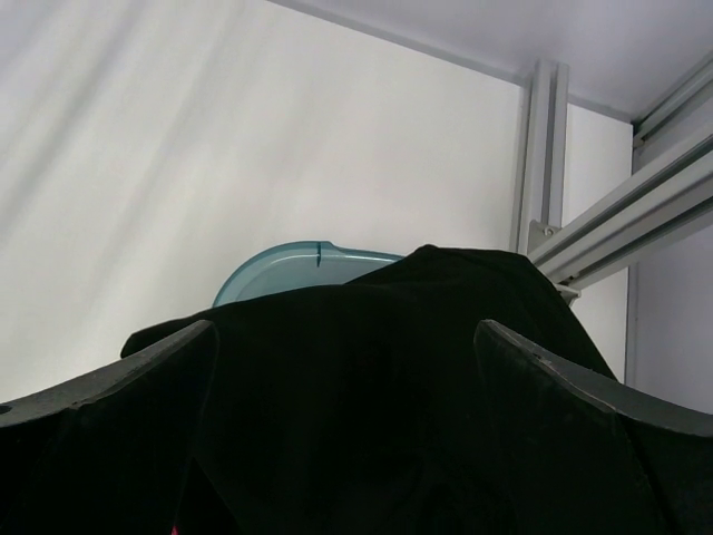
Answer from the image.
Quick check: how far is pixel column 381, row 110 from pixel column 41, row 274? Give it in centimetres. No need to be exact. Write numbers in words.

Thirty-nine centimetres.

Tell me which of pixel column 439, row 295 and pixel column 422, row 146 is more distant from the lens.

Pixel column 422, row 146.

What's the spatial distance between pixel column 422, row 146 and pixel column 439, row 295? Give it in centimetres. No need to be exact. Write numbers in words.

Thirty-one centimetres.

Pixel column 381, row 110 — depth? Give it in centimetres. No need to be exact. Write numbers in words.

Fifty-two centimetres.

